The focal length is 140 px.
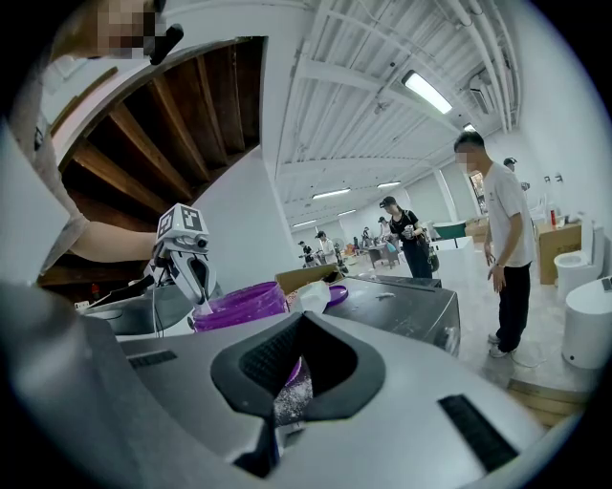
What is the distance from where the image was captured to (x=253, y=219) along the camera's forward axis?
159.6 cm

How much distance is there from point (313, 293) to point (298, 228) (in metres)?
4.15

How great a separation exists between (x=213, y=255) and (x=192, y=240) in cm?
137.8

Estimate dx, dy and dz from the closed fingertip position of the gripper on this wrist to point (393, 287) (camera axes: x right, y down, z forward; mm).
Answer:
(297, 96, 320)

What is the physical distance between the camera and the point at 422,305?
26.8 cm

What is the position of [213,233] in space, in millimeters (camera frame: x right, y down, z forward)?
(-1004, -96, 1407)

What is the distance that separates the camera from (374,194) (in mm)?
4363

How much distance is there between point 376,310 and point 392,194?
5507 mm

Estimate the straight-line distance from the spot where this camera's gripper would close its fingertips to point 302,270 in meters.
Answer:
1.10

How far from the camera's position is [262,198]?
1.67 m

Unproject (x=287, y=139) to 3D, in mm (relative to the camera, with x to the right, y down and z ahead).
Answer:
(-274, -1479, 1816)

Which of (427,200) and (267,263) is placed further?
(427,200)

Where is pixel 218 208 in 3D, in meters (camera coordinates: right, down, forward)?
(-0.979, -0.376, 1.444)

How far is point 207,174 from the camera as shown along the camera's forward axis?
1265 mm

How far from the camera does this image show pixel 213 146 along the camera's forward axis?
43.00 inches

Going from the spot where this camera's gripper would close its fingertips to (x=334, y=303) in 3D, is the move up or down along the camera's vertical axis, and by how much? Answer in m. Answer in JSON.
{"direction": "down", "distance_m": 0.160}

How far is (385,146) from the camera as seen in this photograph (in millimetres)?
2600

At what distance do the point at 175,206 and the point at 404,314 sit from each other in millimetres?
530

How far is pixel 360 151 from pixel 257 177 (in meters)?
2.31

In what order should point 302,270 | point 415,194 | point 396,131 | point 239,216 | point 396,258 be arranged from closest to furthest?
point 302,270 → point 239,216 → point 396,131 → point 396,258 → point 415,194

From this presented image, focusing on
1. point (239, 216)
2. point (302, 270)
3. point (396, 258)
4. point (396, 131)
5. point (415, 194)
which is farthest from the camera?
point (415, 194)

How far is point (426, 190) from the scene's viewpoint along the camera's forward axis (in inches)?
154.59

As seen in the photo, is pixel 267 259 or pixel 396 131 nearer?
pixel 267 259

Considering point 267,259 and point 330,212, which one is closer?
point 267,259

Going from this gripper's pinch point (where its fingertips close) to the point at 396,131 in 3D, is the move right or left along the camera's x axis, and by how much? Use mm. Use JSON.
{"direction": "right", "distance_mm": 1735}

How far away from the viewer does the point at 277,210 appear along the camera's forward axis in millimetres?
1730

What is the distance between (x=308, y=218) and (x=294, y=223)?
49.1cm
